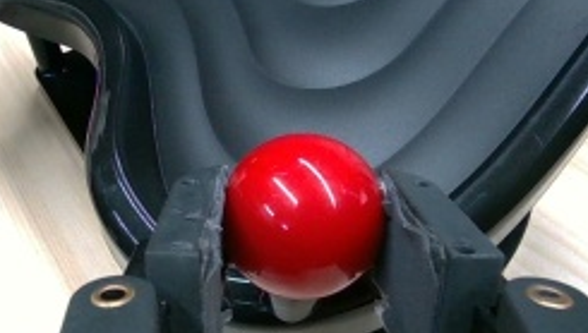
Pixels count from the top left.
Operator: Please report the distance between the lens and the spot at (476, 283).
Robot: 0.074m or so.
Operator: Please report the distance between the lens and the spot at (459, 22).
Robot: 0.150m or so.
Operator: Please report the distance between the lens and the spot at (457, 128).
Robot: 0.139m or so.
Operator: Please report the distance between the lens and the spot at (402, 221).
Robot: 0.089m or so.
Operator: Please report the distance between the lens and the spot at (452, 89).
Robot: 0.144m or so.
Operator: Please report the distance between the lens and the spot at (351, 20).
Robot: 0.163m or so.
